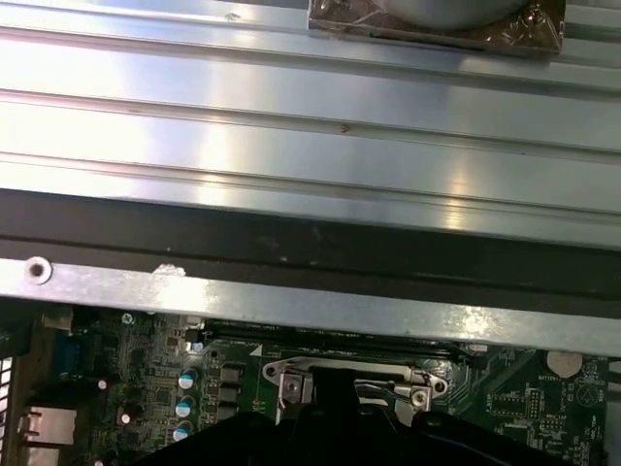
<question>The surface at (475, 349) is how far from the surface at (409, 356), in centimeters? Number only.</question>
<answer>3.5</answer>
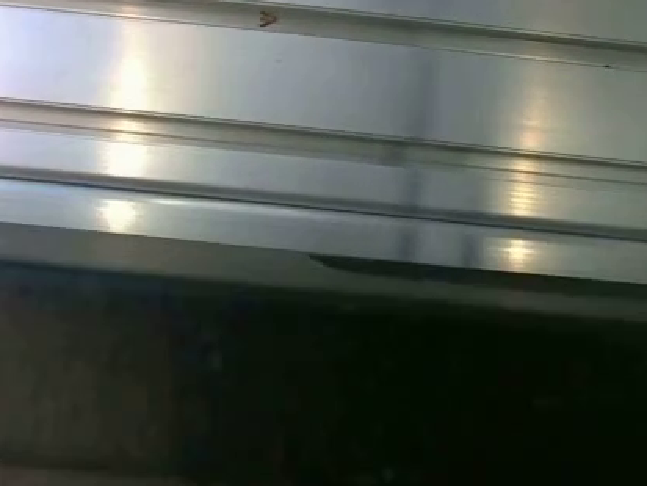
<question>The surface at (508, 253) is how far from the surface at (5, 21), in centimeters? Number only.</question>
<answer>18.5</answer>
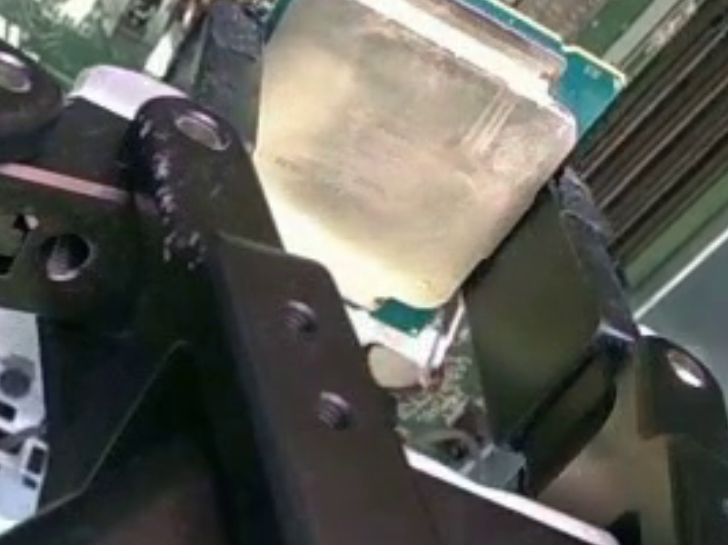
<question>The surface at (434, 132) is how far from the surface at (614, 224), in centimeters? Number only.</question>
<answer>16.5</answer>
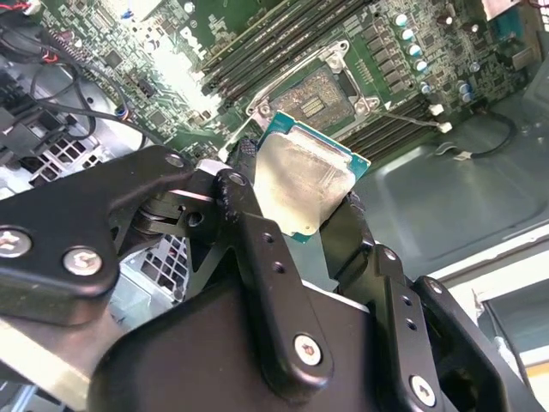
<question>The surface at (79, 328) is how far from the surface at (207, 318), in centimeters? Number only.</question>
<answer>2.2</answer>
